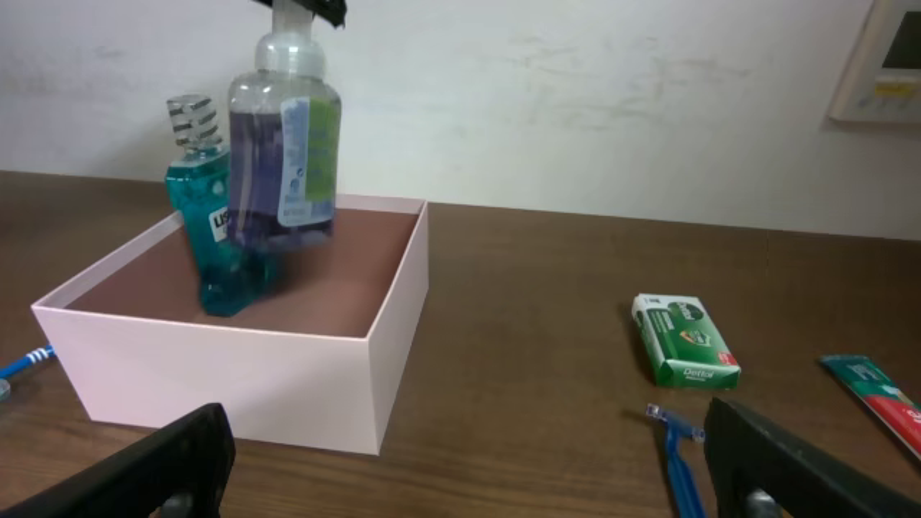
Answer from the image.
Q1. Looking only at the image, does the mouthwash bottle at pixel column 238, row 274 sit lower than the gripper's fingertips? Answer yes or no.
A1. No.

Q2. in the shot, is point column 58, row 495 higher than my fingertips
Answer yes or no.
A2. No.

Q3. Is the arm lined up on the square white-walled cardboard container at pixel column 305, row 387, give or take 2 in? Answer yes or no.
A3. no

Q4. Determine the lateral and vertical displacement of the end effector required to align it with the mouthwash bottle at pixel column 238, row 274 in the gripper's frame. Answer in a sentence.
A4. The alignment correction needed for the mouthwash bottle at pixel column 238, row 274 in the gripper frame is 7.2 in left and 4.0 in down.

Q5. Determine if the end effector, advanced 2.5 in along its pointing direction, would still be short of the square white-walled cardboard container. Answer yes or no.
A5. yes

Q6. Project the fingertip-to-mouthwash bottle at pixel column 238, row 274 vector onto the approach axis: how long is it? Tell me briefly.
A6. 10.7 in from the fingertips.

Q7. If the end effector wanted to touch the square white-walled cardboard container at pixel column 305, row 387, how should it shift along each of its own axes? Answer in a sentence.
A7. Move 3.3 in left, 4.0 in down and 5.2 in forward.

